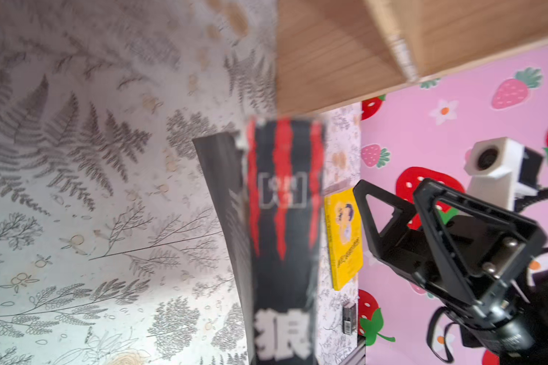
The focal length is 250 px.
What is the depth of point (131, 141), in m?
0.235
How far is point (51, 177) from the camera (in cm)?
19.2
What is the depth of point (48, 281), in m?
0.191
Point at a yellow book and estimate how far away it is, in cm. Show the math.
Location: (342, 216)
Endpoints: (339, 192), (349, 280)
Size in pixels = sqrt((349 - 339)**2 + (280 - 192)**2) = 89 px
Real size ~ 21.1 cm
Depth = focal length * real size / size in pixels = 250 * 21.1 / 89 = 59.3 cm
